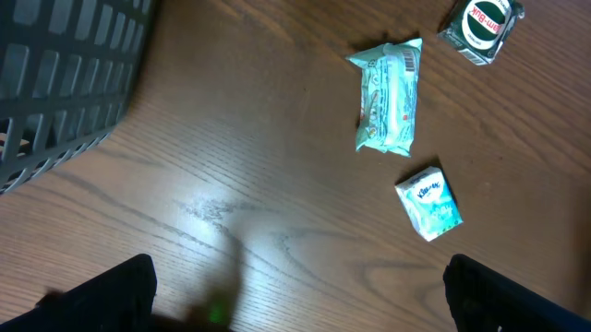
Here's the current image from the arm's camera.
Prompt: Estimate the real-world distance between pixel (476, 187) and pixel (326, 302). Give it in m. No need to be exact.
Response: Roughly 0.24 m

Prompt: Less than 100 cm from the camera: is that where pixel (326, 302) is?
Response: Yep

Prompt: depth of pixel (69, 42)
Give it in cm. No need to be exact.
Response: Roughly 17 cm

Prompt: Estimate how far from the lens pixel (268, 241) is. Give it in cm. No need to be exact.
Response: Roughly 37 cm

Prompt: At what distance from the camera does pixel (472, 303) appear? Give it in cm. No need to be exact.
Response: Roughly 8 cm

